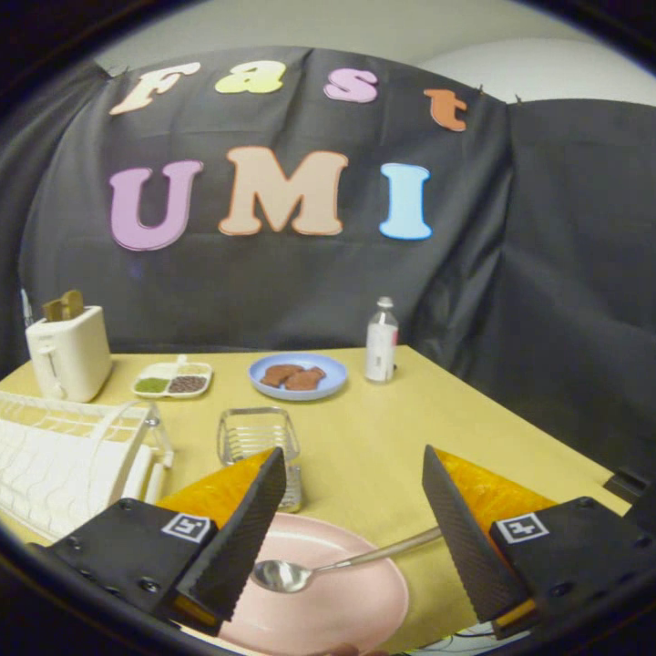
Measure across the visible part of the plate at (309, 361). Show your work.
Actual size ≈ 20.1 cm
Edge pixels: (250, 376), (346, 376)
Size in pixels = 346 - 250 = 96 px
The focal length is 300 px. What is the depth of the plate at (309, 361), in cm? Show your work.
Depth = focal length · actual size / size in pixels = 300 · 20.1 / 96 = 62.8 cm
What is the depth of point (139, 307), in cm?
69.8
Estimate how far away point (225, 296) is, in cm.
78.9
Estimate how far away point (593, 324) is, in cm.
70.7
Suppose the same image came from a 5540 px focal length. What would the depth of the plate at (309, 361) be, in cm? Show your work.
Depth = focal length · actual size / size in pixels = 5540 · 20.1 / 96 = 1159.9 cm
